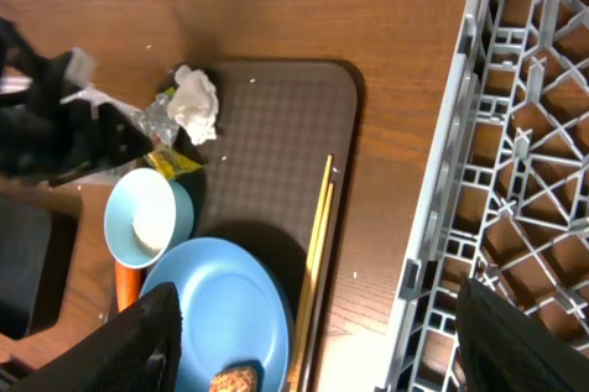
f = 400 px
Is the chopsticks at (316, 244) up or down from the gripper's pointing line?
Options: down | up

down

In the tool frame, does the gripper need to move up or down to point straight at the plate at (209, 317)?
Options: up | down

down

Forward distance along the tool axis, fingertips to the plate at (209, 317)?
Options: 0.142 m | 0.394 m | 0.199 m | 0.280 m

0.280 m

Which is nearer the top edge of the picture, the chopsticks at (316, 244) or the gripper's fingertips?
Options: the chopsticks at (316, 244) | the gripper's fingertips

the chopsticks at (316, 244)

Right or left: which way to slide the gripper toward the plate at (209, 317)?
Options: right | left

left

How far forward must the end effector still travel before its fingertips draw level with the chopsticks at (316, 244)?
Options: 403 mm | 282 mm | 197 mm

282 mm

